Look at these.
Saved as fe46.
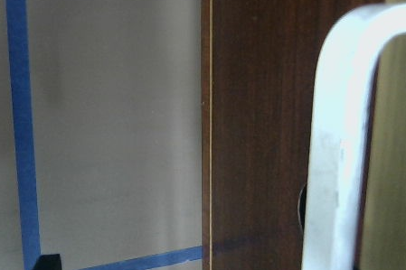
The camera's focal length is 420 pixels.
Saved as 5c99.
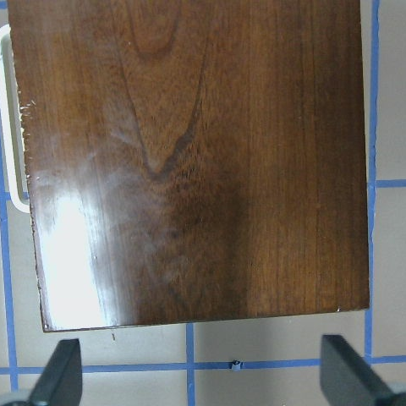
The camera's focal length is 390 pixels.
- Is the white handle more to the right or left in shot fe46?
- Right
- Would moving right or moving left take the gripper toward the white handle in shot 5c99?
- Left
